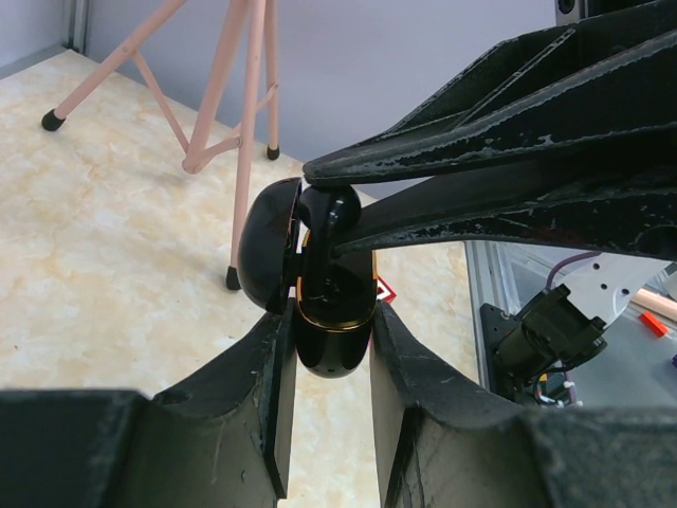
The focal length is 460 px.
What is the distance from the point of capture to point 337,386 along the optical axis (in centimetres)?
47.4

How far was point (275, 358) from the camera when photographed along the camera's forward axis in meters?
0.095

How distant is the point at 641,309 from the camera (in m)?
0.906

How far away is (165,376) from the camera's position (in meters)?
0.400

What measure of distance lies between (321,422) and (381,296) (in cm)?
17.5

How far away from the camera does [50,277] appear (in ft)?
1.365

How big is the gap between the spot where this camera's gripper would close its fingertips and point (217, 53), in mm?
413

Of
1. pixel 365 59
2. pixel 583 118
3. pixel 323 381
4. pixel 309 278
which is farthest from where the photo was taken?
pixel 365 59

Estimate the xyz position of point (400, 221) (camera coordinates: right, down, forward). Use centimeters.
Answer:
(1.5, -0.8, 11.3)

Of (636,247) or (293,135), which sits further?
(293,135)

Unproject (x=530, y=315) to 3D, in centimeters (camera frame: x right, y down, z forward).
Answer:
(22.2, 7.2, 53.2)

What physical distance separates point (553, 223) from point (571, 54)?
52 mm

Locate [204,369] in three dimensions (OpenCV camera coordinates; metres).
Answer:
(-0.026, 0.023, 0.090)

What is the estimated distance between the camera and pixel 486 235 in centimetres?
10.8

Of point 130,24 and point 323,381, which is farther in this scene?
point 130,24

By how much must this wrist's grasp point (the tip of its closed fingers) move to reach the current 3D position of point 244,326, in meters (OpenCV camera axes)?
(-0.096, 0.056, 0.327)

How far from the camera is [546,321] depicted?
520 millimetres

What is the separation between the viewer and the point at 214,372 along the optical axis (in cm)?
8.7

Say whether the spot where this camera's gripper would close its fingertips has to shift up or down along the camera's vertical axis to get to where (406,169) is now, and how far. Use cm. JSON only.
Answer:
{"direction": "up", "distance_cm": 3.9}

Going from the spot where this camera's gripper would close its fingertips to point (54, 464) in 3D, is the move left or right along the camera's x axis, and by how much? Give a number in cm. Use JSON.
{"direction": "left", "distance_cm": 1.7}

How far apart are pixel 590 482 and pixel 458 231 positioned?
0.082 metres

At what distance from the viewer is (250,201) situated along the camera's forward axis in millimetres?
618

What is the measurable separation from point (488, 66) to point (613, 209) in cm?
6.2

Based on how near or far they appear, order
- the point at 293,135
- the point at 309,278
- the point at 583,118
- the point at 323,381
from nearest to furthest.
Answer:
the point at 583,118 < the point at 309,278 < the point at 323,381 < the point at 293,135

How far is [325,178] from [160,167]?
0.534m

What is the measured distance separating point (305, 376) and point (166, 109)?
34.9 centimetres

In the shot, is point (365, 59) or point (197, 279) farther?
point (365, 59)
